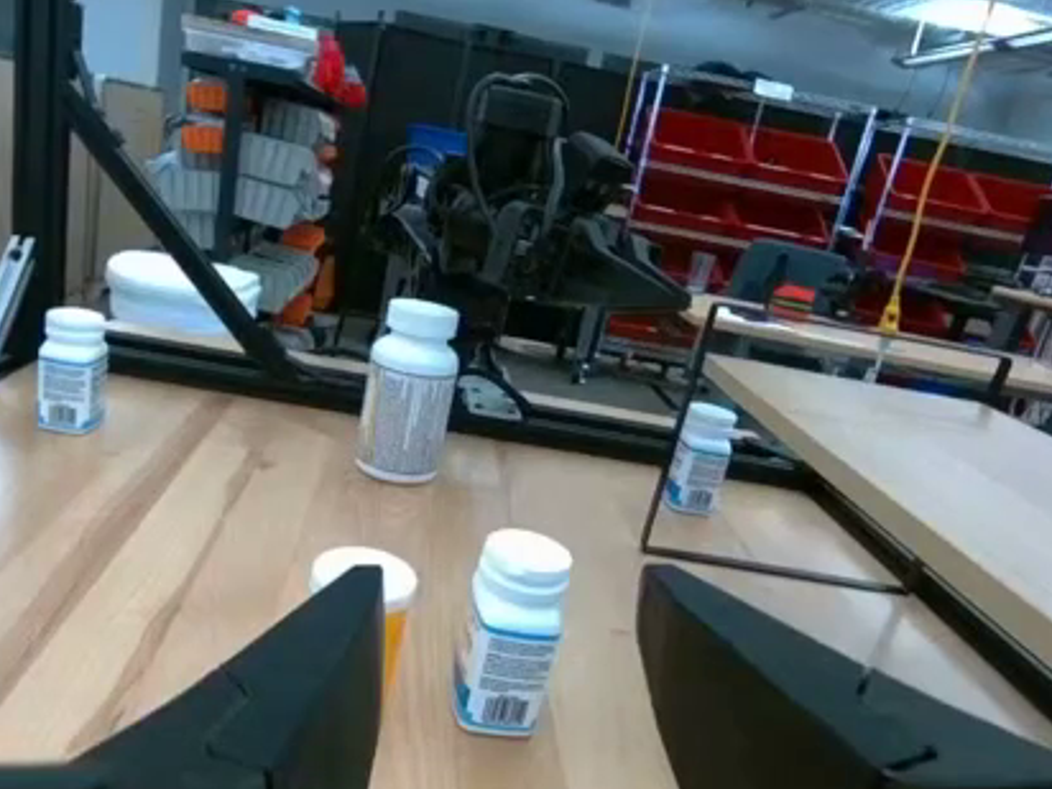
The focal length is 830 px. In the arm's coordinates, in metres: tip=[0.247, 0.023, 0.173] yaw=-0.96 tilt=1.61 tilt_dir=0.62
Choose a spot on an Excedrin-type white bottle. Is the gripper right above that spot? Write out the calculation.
Excedrin-type white bottle: pixel (509, 626)
Spot straight below the gripper: below the picture
Error right in the picture ≈ 0.043 m
Error up in the picture ≈ 0.208 m
Picture right, in the arm's axes = (cos(yaw), sin(yaw)) = (cos(-0.96), sin(-0.96)) = (0.574, -0.819)
Picture up, in the arm's axes = (-sin(yaw), cos(yaw)) = (0.819, 0.574)
Move = error right × picture right + error up × picture up = 0.043 × (0.574, -0.819) + 0.208 × (0.819, 0.574) = (0.195, 0.084) m
Target = tip + move = (0.247, 0.023) + (0.195, 0.084) = (0.442, 0.107) m
Length of the move = √(0.195² + 0.084²) = 0.212 m
Lined up (within 0.02 m)? 0.212 ≥ 0.02, so no
